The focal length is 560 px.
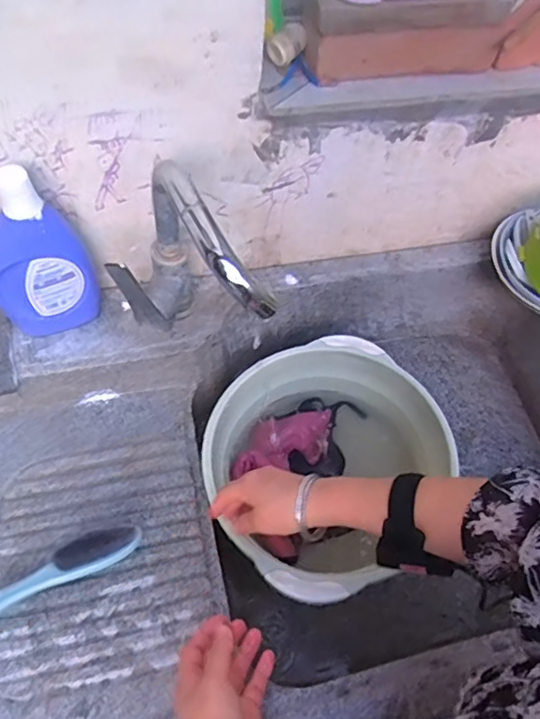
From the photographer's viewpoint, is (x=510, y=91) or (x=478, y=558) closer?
(x=478, y=558)

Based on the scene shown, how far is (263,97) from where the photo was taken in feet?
1.853

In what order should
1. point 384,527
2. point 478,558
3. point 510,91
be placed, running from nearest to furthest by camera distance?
point 478,558 → point 384,527 → point 510,91

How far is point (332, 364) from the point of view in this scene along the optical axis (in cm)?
75.1

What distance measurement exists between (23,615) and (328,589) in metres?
0.300

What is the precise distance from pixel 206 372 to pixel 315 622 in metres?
0.343

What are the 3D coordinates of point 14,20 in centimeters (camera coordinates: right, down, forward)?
(-20.0, -26.7, 47.0)

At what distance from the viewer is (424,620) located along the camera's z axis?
0.669m

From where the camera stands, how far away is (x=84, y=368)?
0.659m

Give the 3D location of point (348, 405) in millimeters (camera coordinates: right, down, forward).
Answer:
(114, 66, 795)

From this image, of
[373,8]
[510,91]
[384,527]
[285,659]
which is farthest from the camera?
[285,659]

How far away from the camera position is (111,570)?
1.876 ft

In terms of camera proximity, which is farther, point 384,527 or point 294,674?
point 294,674

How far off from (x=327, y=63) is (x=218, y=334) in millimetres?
321

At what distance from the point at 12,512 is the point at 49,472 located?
5.7 centimetres

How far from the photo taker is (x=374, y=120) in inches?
23.84

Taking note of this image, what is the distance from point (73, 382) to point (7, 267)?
0.489 feet

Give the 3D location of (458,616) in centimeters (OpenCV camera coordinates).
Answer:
(23.6, 32.2, 67.1)

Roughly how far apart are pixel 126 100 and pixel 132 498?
0.406m

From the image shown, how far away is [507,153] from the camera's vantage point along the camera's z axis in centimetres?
68.4

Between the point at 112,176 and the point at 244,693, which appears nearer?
the point at 244,693

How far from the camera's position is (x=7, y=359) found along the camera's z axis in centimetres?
65.1

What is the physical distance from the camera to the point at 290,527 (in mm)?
495
